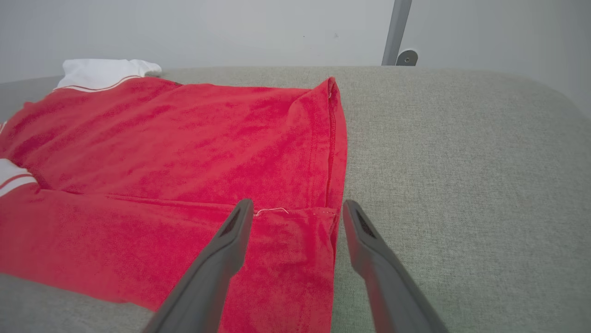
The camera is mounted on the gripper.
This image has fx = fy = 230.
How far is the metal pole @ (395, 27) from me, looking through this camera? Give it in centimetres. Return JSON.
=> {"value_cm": 44.1}
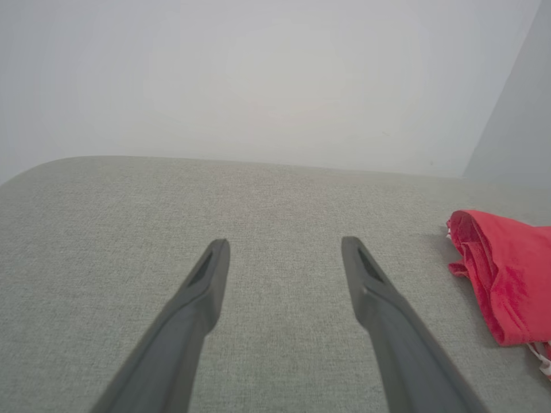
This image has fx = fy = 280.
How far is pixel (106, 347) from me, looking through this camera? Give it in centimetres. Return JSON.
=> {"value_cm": 19.9}
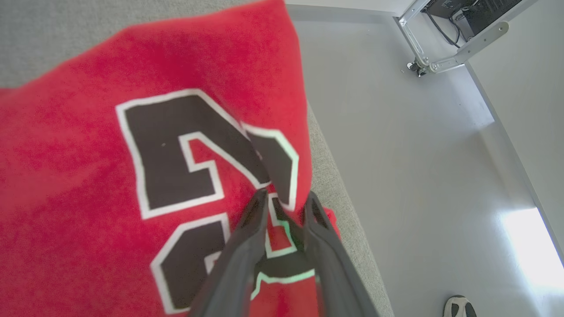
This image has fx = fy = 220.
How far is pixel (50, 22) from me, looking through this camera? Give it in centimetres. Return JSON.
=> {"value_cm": 13.2}
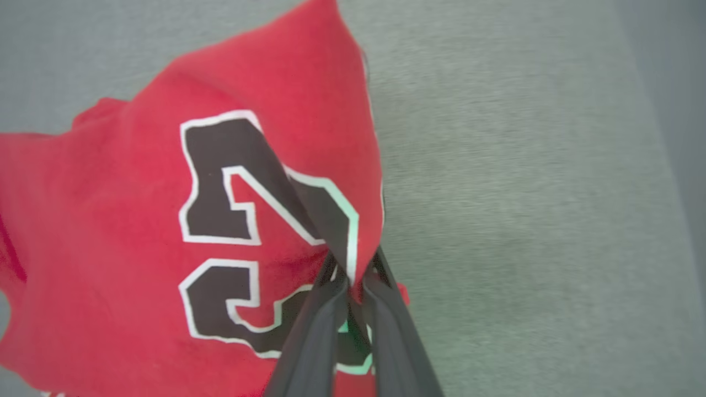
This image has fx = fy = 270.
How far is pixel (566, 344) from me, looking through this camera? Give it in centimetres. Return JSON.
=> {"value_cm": 14.9}
